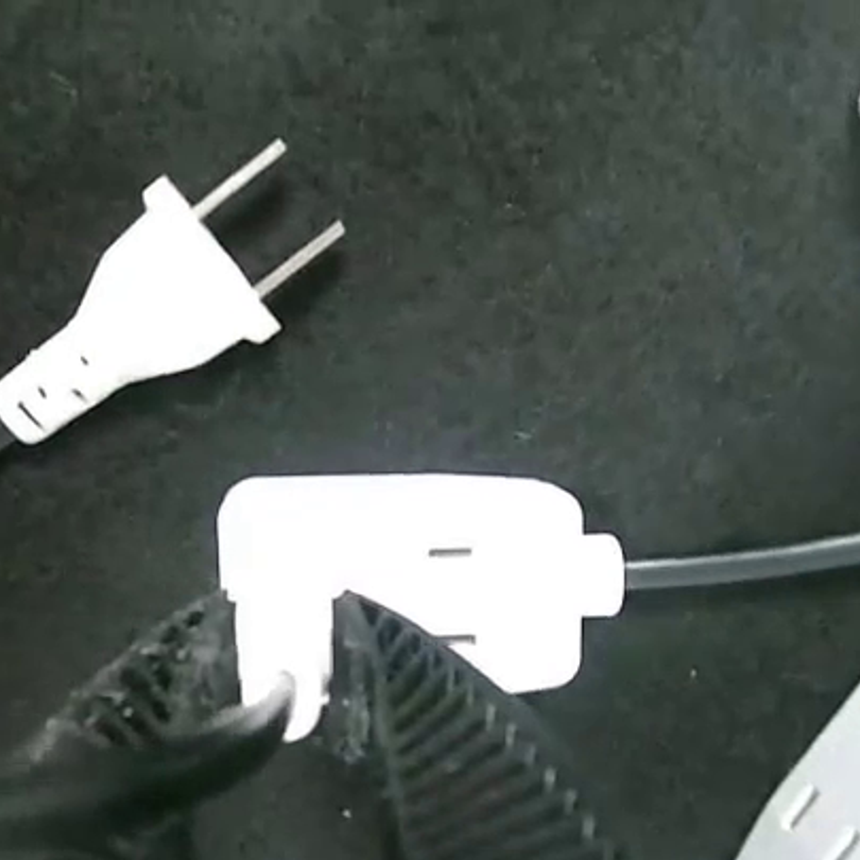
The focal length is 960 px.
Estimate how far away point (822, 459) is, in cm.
14.6
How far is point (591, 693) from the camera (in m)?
0.151
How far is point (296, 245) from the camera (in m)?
0.134
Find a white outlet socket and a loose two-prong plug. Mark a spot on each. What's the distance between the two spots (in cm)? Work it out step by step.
White outlet socket: at (402, 572), depth ≈ 13.8 cm
Loose two-prong plug: at (149, 296), depth ≈ 12.5 cm
Gap across the image ≈ 5.0 cm
Depth gap = 13.8 − 12.5 = 1.3 cm
Total distance = √(gap across the image² + depth gap²) = √(5.0² + 1.3²) = 5.2 cm
